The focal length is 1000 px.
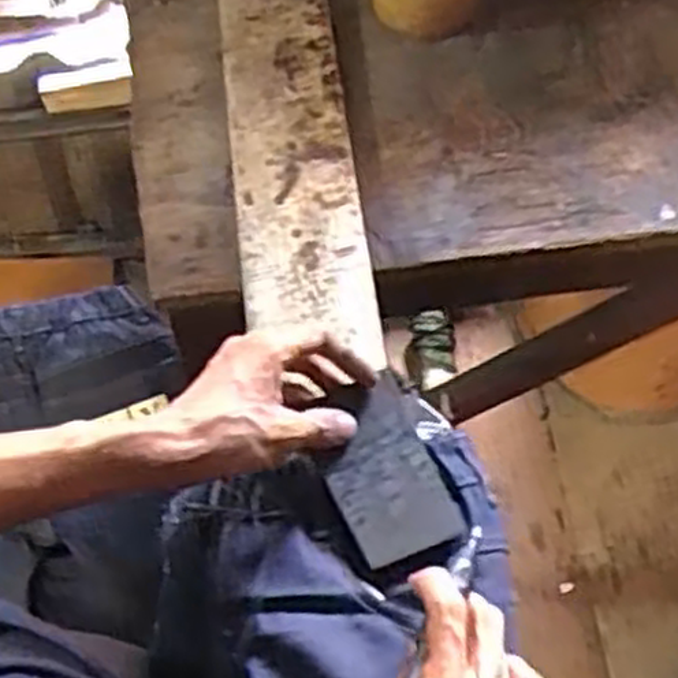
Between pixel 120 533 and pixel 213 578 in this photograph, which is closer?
pixel 213 578

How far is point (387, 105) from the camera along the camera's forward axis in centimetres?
87.5

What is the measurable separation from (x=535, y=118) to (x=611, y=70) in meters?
0.090

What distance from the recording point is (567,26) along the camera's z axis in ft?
3.062

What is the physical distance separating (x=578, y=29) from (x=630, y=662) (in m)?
1.000

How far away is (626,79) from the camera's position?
0.910 m

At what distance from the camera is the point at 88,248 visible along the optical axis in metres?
1.889

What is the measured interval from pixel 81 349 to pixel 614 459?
0.918 m

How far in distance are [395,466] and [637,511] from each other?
1.103 metres

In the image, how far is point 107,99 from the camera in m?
1.549

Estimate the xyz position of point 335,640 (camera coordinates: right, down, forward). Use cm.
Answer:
(-0.2, 18.3, 59.8)

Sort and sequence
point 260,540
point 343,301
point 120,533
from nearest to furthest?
point 260,540 → point 343,301 → point 120,533

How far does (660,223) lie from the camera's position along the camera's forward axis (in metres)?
0.820

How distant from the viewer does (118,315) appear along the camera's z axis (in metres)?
1.208

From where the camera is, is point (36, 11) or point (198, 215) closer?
point (198, 215)

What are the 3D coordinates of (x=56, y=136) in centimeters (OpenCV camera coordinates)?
(-45.6, -32.7, 161.3)

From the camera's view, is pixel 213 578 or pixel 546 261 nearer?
pixel 213 578

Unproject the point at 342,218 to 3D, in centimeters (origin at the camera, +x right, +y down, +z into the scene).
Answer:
(0.2, -9.6, 79.9)

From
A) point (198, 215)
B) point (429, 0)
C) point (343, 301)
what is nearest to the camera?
point (343, 301)

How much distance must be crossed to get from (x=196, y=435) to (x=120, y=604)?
0.718m

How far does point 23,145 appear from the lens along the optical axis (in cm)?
163.7

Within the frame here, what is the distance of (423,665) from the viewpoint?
53.4 centimetres

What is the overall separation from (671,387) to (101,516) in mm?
937
